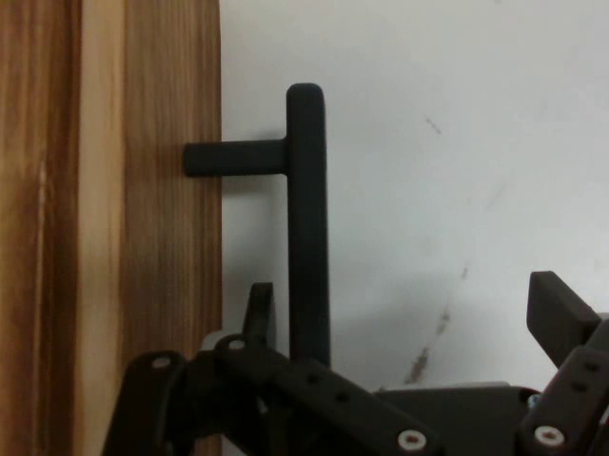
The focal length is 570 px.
depth of the spot at pixel <145, 88> - 18.6 cm
the spot at pixel <331, 215> depth from viewpoint - 26.7 cm
the spot at pixel <524, 36> depth - 26.6 cm
the spot at pixel <544, 436> depth (from camera) - 9.4 cm
farther from camera (the spot at pixel <267, 315> vs the spot at pixel <411, 62>) - the spot at pixel <411, 62>
